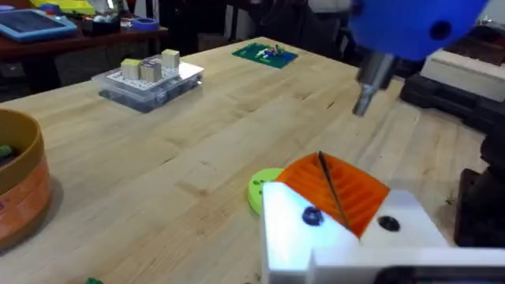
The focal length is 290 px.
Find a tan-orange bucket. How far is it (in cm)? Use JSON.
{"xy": [19, 193], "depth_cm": 27.6}
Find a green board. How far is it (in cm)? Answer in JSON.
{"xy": [264, 54], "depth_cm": 96.2}
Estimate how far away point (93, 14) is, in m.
1.356
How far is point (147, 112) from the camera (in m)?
0.556
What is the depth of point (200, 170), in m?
0.434
